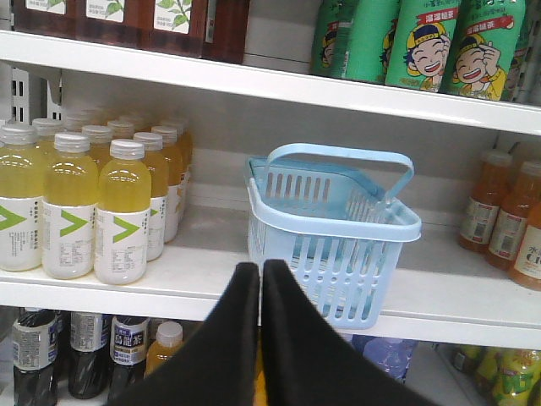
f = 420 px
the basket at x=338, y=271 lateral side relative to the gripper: right
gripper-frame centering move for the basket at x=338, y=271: 9.6 centimeters right, 19.7 centimeters down
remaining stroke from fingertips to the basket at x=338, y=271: 31.1 centimeters
